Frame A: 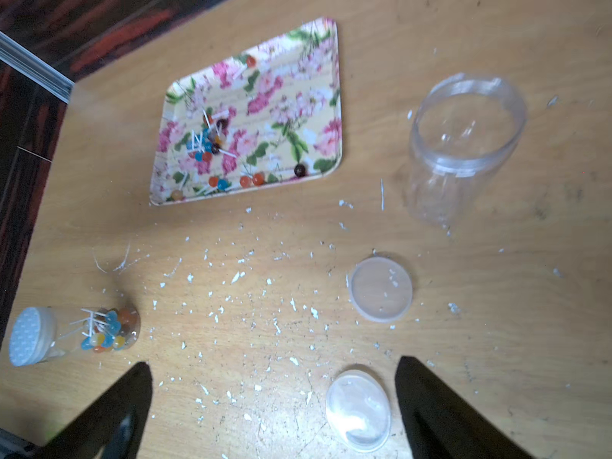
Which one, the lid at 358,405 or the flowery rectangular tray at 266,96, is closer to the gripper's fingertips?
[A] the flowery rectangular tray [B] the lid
[B] the lid
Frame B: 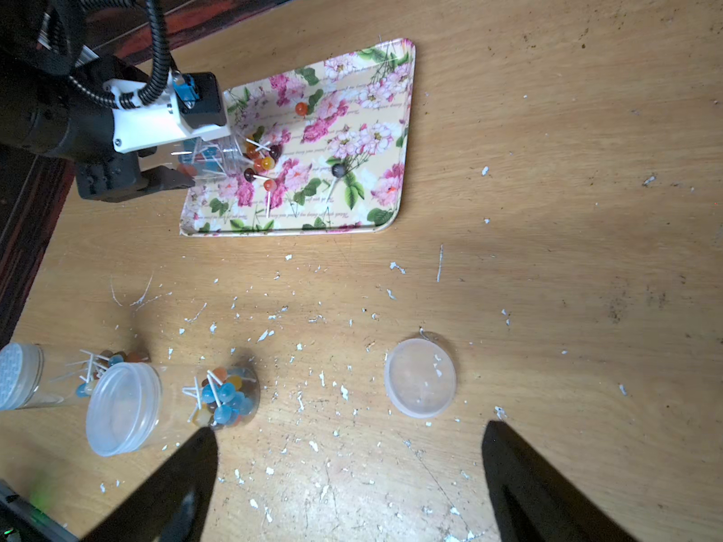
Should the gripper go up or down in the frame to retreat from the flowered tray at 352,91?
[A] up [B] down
[B] down
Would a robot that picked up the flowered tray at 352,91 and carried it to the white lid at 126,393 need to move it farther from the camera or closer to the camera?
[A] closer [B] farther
[A] closer
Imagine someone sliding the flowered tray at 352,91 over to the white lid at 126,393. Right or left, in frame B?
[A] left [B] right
[A] left
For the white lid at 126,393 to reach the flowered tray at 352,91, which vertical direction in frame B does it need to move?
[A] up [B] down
[A] up
